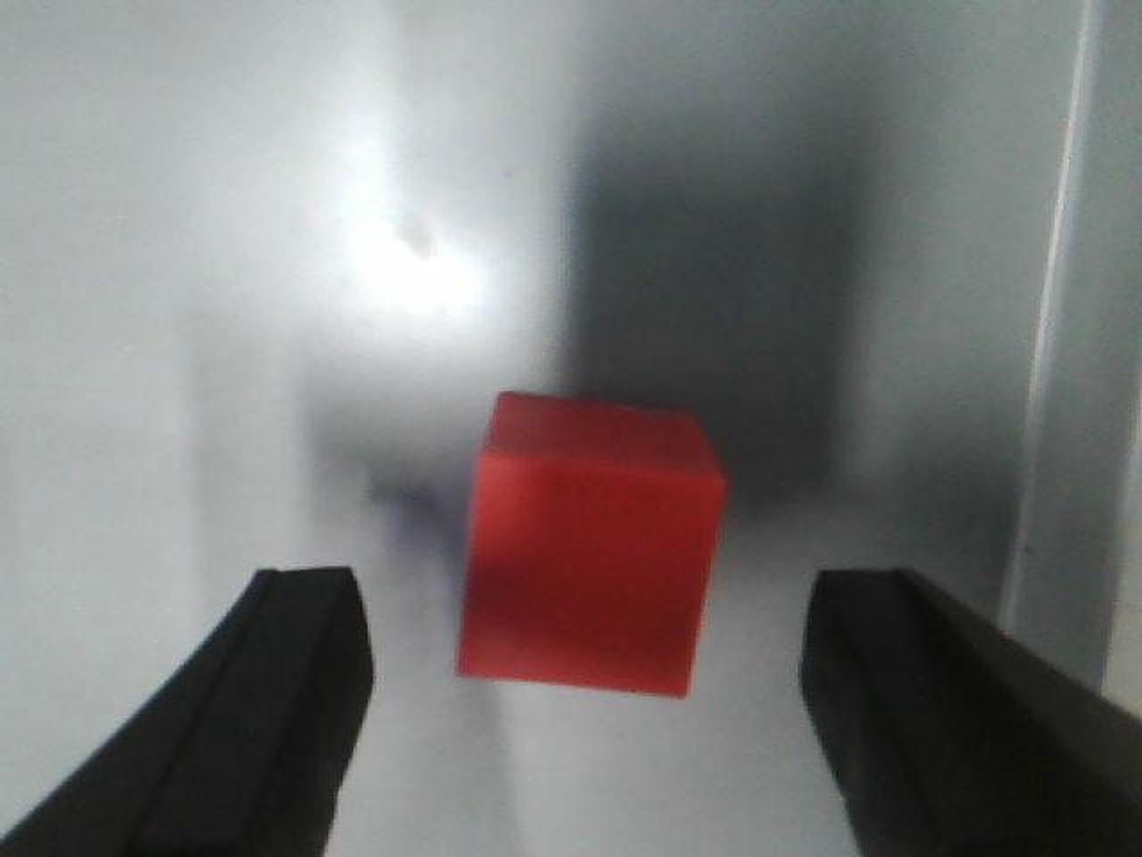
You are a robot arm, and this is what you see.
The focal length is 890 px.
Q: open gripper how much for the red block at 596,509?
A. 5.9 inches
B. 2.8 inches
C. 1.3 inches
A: C
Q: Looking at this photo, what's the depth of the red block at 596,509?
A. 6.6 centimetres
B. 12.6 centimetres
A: B
